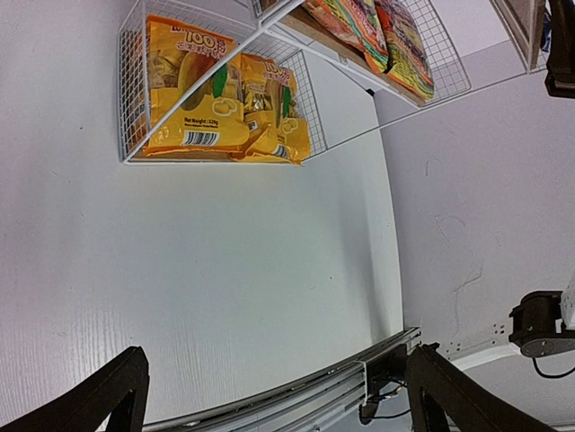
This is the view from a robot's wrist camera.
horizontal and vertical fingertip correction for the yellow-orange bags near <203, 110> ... left 3.3 inches and up 2.0 inches
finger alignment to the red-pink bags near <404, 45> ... right 4.8 inches and up 5.0 inches
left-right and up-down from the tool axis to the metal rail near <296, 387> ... right 1.1 inches and down 13.6 inches
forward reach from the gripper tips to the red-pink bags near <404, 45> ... 9.3 inches
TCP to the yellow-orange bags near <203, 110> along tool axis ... 10.9 inches
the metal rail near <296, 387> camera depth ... 16.9 inches
